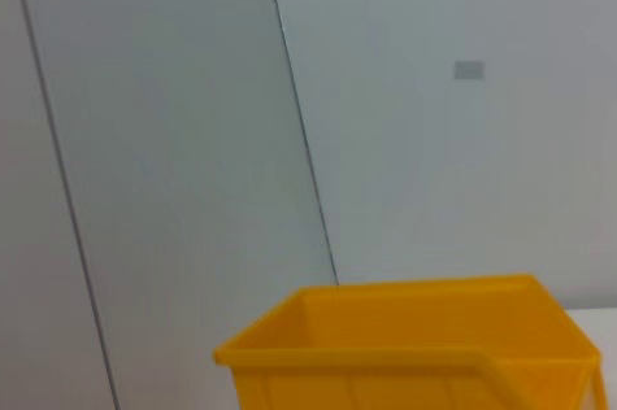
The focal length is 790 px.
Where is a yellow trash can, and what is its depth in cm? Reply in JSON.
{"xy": [411, 361], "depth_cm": 46.2}
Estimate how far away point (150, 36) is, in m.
0.719
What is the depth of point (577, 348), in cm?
53.9
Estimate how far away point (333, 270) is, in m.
0.939
